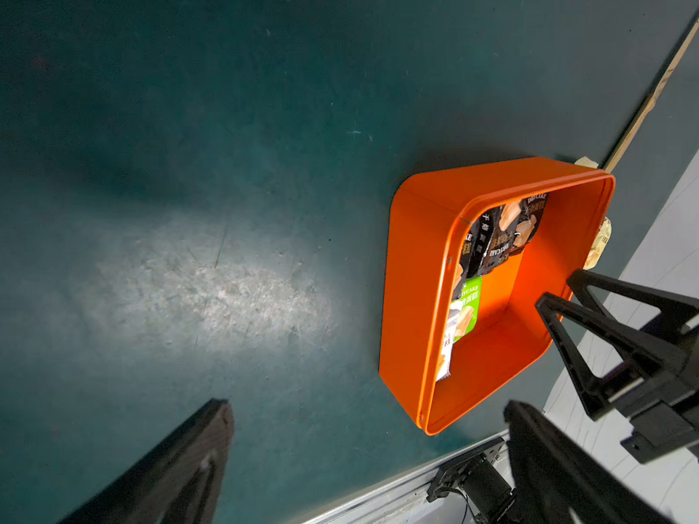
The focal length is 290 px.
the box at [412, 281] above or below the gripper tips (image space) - Above
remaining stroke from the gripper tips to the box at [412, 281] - 4 in
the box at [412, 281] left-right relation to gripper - Right
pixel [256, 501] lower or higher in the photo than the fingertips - Lower
